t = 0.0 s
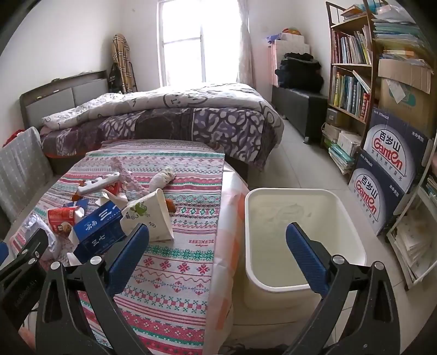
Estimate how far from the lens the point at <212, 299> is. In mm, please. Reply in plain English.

Looks like 178 millimeters.

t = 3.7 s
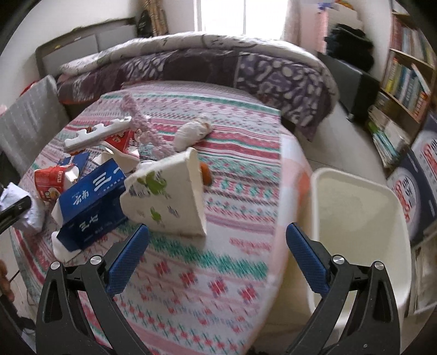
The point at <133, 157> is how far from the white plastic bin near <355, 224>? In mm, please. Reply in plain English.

They're about 447 millimeters apart.

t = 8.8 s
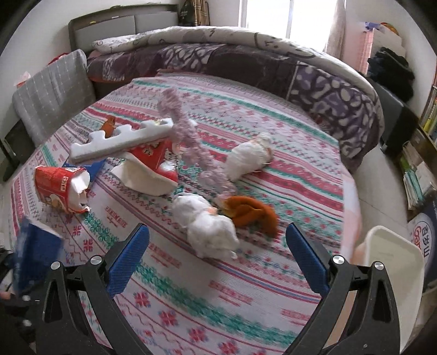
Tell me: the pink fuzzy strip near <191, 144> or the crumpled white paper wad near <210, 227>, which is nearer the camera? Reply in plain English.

The crumpled white paper wad is the nearer one.

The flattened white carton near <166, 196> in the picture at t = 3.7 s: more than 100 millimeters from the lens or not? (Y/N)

Y

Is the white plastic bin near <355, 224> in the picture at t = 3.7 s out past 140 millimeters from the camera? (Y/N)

Y

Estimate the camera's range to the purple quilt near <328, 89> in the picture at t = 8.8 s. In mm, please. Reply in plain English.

Around 327 millimeters.

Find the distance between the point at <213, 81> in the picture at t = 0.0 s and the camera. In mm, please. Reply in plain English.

Its depth is about 2365 millimeters.

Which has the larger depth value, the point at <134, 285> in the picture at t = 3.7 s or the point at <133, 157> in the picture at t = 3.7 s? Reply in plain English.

The point at <133, 157> in the picture at t = 3.7 s.

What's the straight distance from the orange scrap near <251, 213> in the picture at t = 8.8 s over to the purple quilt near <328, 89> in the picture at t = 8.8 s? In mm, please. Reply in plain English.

Roughly 410 millimeters.

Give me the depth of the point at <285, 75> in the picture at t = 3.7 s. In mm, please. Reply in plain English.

About 396 millimeters.

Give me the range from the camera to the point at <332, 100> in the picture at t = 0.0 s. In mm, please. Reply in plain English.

Roughly 900 millimeters from the viewpoint.

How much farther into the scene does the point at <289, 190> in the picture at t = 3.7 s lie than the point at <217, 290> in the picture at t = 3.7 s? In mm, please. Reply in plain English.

It's 71 millimeters farther away.

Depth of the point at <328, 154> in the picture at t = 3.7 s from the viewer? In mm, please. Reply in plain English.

Looks like 650 millimeters.

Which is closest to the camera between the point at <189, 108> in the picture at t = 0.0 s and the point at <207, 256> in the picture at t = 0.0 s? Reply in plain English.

The point at <207, 256> in the picture at t = 0.0 s is in front.

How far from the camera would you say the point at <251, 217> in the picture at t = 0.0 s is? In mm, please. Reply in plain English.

Depth: 384 millimeters.

